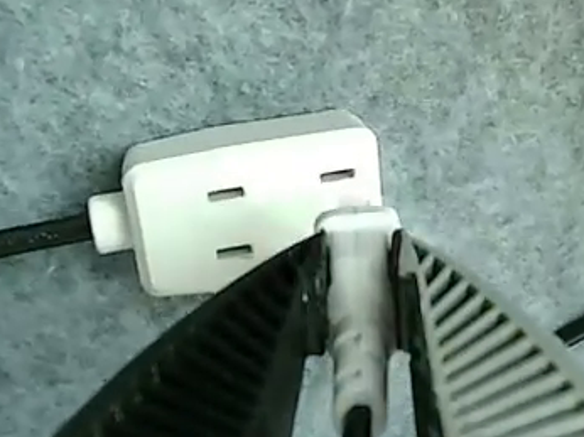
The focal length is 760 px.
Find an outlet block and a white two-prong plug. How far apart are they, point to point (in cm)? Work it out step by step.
Outlet block: pixel (250, 199), depth ≈ 14.8 cm
White two-prong plug: pixel (356, 279), depth ≈ 13.3 cm
Offset in the image plane ≈ 2.5 cm
Depth offset = 14.8 - 13.3 = 1.5 cm
Distance = √(offset in the image plane² + depth offset²) = √(2.5² + 1.5²) = 2.9 cm
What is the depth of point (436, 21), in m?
0.165
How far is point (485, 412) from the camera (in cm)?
8.9
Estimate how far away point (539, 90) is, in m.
0.179
